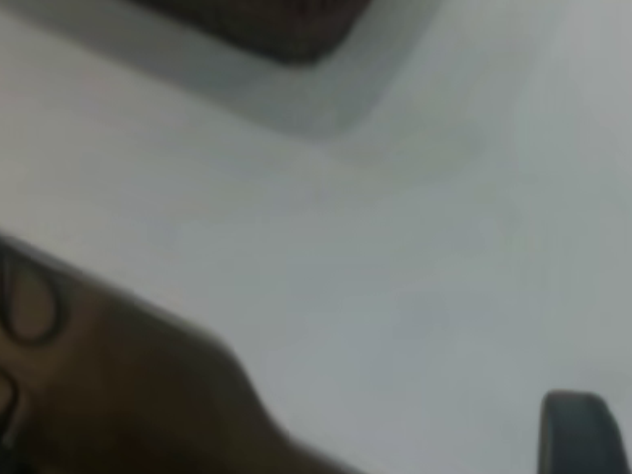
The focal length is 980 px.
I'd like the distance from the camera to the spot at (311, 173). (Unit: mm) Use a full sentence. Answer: The picture puts the spot at (311, 173) at a depth of 489 mm.
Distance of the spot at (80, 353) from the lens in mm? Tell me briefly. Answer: The depth of the spot at (80, 353) is 1374 mm.
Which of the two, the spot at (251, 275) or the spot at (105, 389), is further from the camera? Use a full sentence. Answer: Between the spot at (251, 275) and the spot at (105, 389), the greater distance from the camera belongs to the spot at (105, 389).
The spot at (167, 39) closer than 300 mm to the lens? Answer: No.
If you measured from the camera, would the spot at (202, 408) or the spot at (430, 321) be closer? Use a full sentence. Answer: Depth-wise, of the spot at (202, 408) and the spot at (430, 321), the nearer is the spot at (430, 321).
